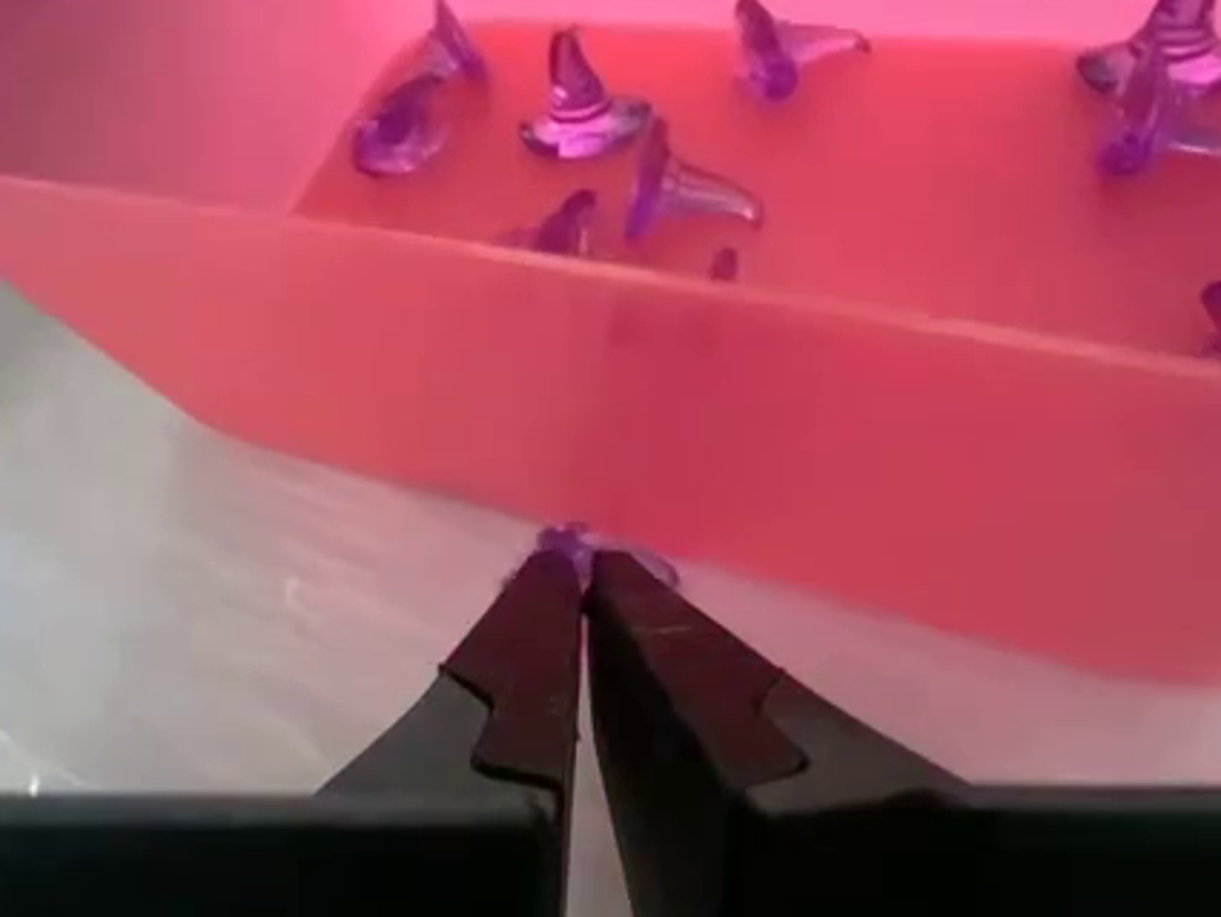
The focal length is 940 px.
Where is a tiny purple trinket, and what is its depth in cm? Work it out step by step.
Pixel: (589, 124)
Endpoints: (532, 151), (599, 80)
Span in pixels = √((599 − 532)² + (151 − 80)²) = 98 px
Actual span ≈ 1.7 cm
Depth = focal length × actual span / span in pixels = 940 × 1.7 / 98 = 16.3 cm
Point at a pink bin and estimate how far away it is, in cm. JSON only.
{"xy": [921, 425], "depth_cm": 7.6}
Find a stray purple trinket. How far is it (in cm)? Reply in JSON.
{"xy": [1213, 64], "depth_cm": 13.8}
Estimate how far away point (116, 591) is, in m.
0.15
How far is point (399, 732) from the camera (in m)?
0.07
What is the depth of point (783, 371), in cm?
7.5
